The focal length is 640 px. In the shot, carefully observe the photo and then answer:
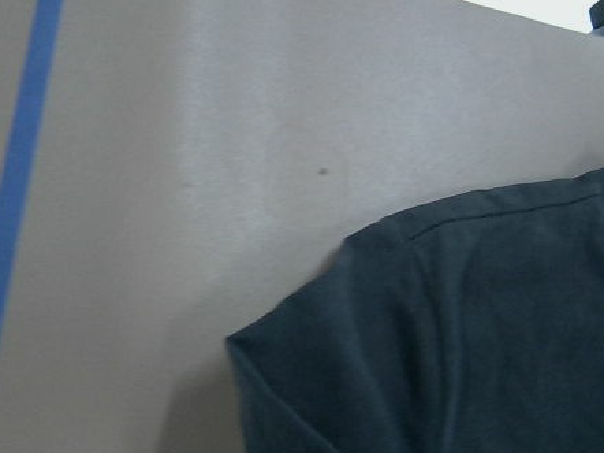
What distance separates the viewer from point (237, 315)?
253 millimetres

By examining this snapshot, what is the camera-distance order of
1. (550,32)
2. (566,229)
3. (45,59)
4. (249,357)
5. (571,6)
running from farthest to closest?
1. (571,6)
2. (550,32)
3. (566,229)
4. (45,59)
5. (249,357)

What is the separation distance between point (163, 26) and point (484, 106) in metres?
0.162

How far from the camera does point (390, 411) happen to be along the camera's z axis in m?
0.251

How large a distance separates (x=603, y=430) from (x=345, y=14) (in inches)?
9.23

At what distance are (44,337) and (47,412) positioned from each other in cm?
2.6

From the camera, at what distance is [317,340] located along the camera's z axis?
250 millimetres

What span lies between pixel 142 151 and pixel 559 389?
0.210 m

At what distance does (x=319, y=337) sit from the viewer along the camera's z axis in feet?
0.820

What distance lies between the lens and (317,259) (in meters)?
0.272

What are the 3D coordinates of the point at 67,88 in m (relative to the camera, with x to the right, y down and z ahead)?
(-0.094, -0.055, 0.268)

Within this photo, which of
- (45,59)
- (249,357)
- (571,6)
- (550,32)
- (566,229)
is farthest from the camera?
(571,6)

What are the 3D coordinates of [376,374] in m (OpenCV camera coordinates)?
(0.030, 0.060, 0.255)

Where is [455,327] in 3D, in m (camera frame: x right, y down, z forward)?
(0.067, 0.044, 0.273)

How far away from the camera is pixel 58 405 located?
0.223 meters

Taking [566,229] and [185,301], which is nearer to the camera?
[185,301]

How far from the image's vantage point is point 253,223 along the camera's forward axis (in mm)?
269

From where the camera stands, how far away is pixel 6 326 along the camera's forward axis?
0.750ft

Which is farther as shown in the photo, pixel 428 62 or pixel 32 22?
pixel 428 62

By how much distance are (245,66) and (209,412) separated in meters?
0.154

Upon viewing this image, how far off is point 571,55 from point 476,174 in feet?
0.363

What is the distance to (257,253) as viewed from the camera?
265 millimetres

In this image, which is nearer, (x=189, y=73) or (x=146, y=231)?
(x=146, y=231)
